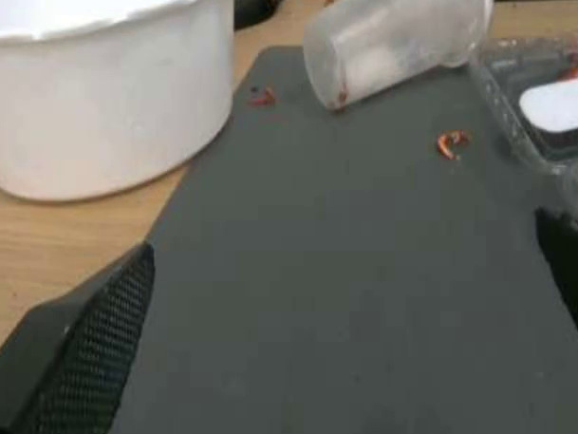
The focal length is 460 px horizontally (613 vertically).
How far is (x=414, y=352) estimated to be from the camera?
19.9 cm

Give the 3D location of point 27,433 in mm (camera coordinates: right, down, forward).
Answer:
(-40, 25, 71)

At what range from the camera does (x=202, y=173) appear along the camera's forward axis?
326 millimetres

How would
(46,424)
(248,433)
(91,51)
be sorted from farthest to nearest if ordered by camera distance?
(91,51) → (248,433) → (46,424)

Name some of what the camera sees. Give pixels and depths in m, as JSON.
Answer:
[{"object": "cup", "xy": [399, 16], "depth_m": 0.354}]

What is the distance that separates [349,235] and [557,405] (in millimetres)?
119

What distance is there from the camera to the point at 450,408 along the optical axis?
0.585 feet

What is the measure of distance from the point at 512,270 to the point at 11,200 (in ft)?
1.062

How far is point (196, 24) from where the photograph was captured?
290mm

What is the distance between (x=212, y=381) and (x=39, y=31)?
0.537 ft

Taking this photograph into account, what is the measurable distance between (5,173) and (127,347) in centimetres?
25.8

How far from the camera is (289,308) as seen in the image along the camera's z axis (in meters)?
0.226

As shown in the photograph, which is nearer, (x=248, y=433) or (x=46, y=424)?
(x=46, y=424)

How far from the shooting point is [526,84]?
11.71 inches

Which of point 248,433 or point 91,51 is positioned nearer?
point 248,433

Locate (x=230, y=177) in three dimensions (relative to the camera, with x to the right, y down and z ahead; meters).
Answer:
(-0.040, -0.021, 0.318)

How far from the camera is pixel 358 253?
0.248 meters

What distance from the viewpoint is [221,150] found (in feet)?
1.135
